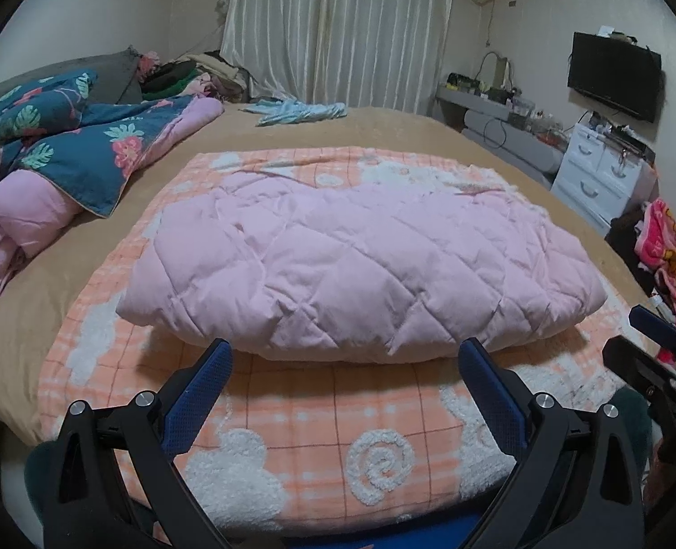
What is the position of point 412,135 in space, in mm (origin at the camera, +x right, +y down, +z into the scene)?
(320, -600, 1056)

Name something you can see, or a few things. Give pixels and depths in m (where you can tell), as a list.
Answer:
- wall television (614, 81)
- tan bedspread (389, 129): 1.115 m
- orange-and-white checked blanket (299, 434): 0.220 m
- light blue cloth (299, 111): 1.126 m
- pink quilted garment (358, 259): 0.240 m

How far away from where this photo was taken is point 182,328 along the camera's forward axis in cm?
19.4

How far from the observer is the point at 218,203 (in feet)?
1.045

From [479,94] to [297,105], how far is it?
7.200 feet

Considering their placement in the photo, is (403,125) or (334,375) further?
(403,125)

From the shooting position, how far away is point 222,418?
0.219 meters

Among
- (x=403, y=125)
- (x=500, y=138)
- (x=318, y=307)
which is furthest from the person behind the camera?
(x=500, y=138)

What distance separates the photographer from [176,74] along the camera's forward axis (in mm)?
1334

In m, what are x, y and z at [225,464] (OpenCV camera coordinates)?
(-0.103, 0.173, 0.192)

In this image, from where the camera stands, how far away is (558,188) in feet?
4.061

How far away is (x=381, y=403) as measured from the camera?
0.240 m

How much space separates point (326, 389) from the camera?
248 mm

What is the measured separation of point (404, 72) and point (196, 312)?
303.9cm

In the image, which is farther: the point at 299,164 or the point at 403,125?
the point at 403,125

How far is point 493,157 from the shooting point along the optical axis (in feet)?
3.232

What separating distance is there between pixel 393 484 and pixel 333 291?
18.8 centimetres

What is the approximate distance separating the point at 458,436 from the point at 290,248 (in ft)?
0.814
